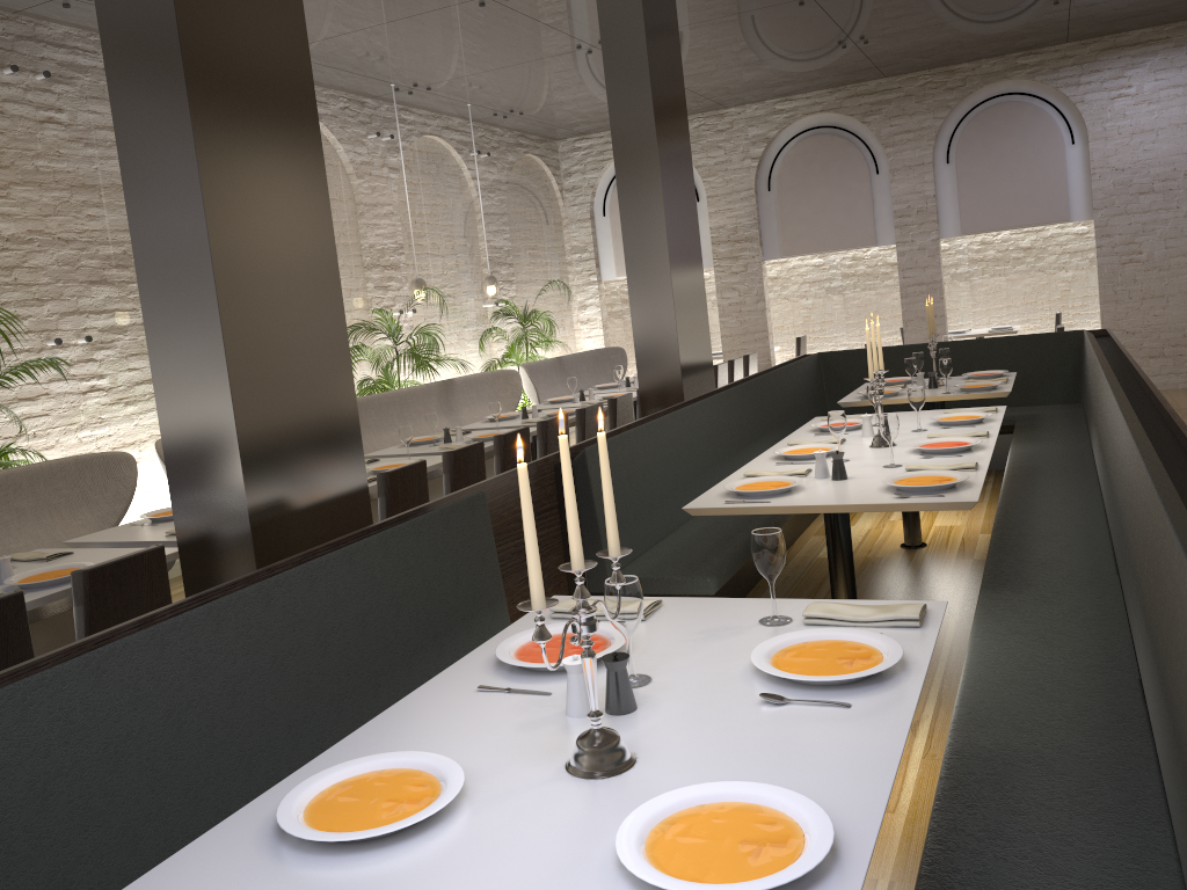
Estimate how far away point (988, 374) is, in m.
7.463
